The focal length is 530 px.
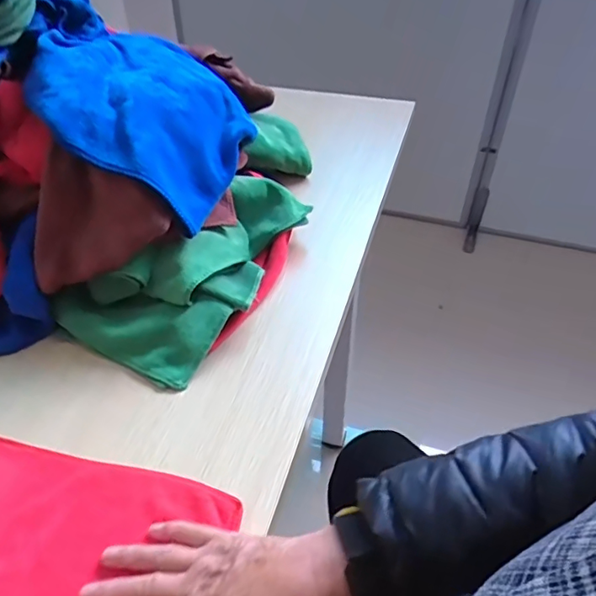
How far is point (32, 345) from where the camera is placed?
1.862ft

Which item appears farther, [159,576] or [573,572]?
[159,576]

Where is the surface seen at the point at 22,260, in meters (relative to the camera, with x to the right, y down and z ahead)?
(-0.276, -0.037, 0.534)

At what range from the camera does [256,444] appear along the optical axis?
463 millimetres

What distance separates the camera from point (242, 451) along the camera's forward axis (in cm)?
45.7

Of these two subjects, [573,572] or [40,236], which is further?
[40,236]

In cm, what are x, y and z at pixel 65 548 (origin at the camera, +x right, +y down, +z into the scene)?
(-17.2, 18.5, 38.6)

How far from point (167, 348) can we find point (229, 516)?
186 millimetres

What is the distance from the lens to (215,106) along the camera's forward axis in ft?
2.119

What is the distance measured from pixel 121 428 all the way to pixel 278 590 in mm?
232

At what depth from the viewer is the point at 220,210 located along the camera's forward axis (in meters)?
0.626

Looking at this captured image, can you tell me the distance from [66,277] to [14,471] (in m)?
0.192

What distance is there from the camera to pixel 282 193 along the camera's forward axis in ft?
2.227

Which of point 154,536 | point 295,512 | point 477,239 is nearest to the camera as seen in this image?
point 154,536

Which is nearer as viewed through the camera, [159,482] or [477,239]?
[159,482]

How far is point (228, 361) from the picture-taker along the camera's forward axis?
53.9 cm

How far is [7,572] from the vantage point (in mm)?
374

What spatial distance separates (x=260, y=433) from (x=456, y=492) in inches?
7.79

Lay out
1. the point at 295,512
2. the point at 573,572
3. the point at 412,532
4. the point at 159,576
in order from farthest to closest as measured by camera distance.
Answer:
1. the point at 295,512
2. the point at 159,576
3. the point at 412,532
4. the point at 573,572

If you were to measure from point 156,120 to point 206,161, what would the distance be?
66 mm

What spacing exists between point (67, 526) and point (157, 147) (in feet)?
1.196

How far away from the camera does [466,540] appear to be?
12.44 inches

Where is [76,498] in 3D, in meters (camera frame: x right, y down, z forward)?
(-0.175, 0.158, 0.414)
